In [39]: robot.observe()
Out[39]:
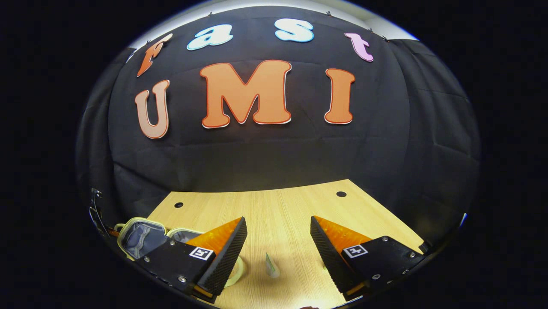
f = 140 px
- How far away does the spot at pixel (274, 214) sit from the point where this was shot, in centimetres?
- 54.0 cm.
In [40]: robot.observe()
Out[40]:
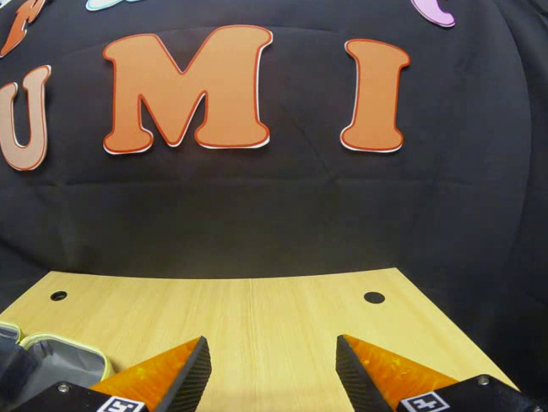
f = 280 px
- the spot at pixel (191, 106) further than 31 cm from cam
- Yep.
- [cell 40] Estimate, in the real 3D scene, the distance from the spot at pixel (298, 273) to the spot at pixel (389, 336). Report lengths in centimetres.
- 32.5 cm.
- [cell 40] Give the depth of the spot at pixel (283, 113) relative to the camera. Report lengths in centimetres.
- 55.3 cm.
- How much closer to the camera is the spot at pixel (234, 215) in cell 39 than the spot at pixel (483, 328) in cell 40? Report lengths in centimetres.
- 8.6 cm.
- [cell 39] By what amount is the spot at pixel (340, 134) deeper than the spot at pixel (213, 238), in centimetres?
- 53.4 cm.
